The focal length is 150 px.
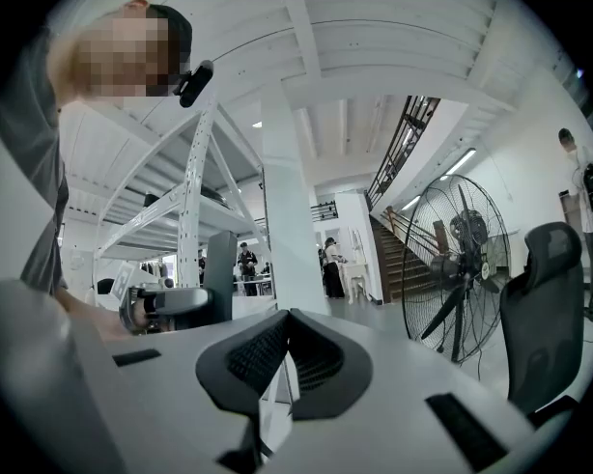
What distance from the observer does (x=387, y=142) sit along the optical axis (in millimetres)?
5678

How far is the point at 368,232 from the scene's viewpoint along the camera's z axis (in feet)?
8.145

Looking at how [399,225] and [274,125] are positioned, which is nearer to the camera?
[274,125]

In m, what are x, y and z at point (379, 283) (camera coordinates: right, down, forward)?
(1.451, 0.811, 2.294)

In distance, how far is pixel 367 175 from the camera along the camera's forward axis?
6479 mm

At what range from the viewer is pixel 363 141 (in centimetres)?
584.2

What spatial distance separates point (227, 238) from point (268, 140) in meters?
0.941

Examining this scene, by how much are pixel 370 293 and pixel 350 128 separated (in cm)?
624.6

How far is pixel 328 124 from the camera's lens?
4847mm

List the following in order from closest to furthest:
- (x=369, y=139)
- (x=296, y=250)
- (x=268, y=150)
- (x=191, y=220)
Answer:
1. (x=191, y=220)
2. (x=296, y=250)
3. (x=268, y=150)
4. (x=369, y=139)

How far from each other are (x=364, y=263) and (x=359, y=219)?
88.1 centimetres

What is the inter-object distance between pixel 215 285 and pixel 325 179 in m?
7.217

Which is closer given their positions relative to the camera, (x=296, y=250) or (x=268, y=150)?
(x=296, y=250)

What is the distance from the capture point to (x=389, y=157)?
3626 mm

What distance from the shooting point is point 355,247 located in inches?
120.50

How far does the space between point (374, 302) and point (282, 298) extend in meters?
2.489

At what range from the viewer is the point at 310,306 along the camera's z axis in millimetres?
658

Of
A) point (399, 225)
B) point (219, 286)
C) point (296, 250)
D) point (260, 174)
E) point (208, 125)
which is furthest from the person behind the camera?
point (399, 225)

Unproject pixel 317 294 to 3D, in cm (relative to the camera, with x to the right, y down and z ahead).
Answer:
(10.1, 28.0, 67.0)

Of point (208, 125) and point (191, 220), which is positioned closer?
point (191, 220)

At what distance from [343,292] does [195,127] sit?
12.137 ft

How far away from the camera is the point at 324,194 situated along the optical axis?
6.836 meters

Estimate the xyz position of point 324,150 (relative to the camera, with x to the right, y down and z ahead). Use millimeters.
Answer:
(1386, -4201, 6360)
